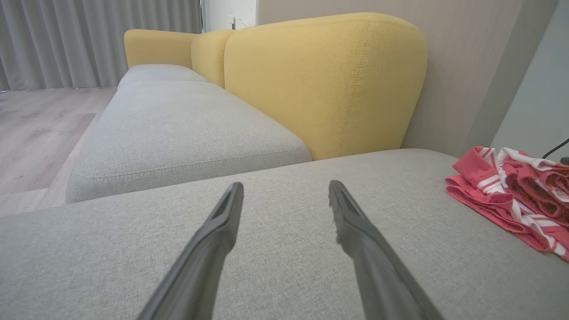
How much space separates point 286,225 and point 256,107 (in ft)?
2.782

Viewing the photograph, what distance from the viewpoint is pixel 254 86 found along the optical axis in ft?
3.295

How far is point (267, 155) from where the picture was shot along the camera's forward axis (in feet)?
1.786

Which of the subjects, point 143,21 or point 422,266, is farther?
point 143,21

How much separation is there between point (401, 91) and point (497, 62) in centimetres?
22.6

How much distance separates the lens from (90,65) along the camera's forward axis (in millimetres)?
2633

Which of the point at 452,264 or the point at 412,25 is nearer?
the point at 452,264

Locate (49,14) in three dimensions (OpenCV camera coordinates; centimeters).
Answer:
(-267.8, -177.0, 225.2)

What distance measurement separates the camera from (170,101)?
757 mm

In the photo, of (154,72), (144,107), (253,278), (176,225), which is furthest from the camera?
(154,72)

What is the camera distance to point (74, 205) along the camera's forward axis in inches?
10.80

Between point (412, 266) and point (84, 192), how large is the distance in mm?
525

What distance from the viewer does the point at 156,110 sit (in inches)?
25.70

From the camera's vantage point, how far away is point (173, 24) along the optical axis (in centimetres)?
288.7

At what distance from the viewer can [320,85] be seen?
61.4 centimetres

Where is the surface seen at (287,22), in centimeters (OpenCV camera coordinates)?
(1.3, -55.8, 81.1)

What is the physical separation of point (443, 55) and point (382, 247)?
2.531ft

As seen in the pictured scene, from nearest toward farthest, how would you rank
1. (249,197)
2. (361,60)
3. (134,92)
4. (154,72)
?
(249,197) < (361,60) < (134,92) < (154,72)

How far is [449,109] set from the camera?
2.022ft

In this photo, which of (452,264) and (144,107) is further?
(144,107)

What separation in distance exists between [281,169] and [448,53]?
0.605m

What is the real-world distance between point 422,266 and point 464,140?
0.566m

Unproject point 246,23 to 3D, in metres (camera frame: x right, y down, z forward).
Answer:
(-0.303, -1.182, 1.727)
